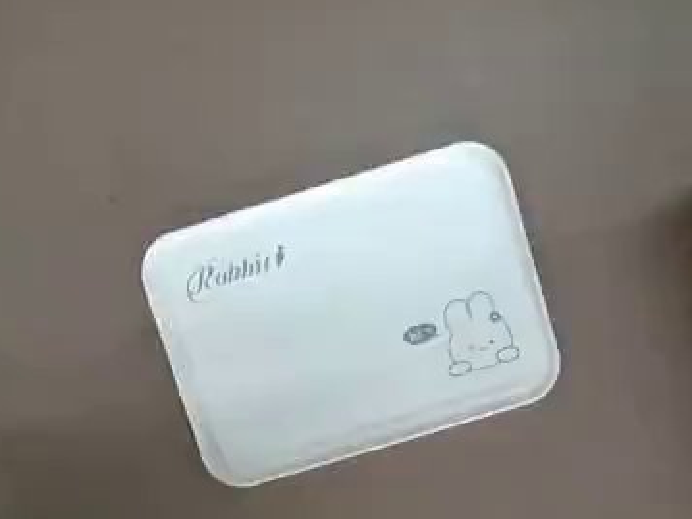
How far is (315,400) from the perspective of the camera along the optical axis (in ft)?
2.03

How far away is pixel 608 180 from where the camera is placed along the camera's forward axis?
610 mm

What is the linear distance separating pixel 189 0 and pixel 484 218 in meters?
0.29

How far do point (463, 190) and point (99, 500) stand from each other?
15.83 inches

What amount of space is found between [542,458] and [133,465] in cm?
34.5

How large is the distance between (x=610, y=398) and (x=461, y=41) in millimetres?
317

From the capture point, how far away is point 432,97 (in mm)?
604

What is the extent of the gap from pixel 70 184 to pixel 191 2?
0.17m

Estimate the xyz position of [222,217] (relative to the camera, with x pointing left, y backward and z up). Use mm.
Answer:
(101, -608, 34)

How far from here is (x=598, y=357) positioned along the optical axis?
0.62 meters

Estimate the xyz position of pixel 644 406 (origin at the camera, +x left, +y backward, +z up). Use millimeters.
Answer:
(-250, -623, -123)

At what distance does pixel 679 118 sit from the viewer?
1.993ft

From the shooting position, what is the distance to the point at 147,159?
1.983 feet

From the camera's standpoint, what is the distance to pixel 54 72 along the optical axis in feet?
1.97

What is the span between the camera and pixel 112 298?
61.2cm

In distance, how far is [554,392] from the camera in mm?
622

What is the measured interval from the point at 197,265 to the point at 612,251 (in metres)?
0.34

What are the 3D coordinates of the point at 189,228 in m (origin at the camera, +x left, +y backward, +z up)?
(0.127, -0.607, 0.025)
